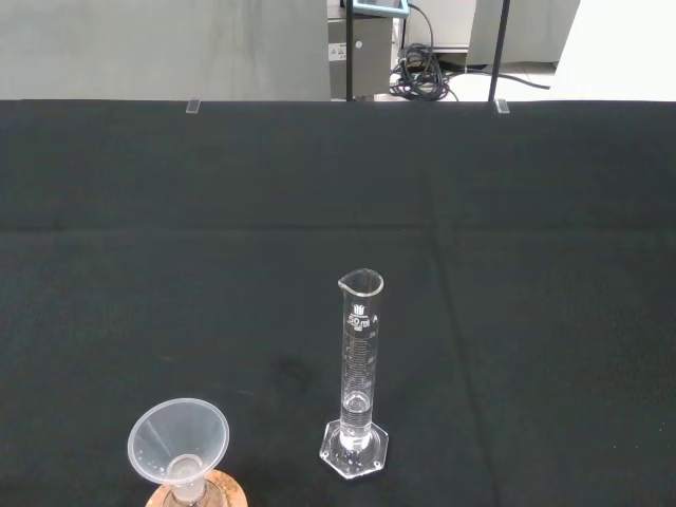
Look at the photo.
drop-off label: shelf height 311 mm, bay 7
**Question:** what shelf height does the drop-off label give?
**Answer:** 311 mm

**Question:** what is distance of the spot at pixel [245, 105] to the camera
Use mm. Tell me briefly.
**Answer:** 1038 millimetres or so.

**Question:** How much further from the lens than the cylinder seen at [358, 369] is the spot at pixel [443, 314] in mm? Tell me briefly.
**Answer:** Looks like 209 millimetres.

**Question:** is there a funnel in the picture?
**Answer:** yes, there's a translucent funnel near the bottom left.

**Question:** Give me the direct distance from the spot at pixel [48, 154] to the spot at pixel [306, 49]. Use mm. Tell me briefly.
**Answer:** Roughly 1179 millimetres.

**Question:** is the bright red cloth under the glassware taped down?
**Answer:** the cloth is black, not red

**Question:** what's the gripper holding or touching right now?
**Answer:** no gripper is visible in the photo, and nothing appears to be held.

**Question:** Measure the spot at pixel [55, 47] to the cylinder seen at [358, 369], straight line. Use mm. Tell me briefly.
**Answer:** Approximately 1649 millimetres.

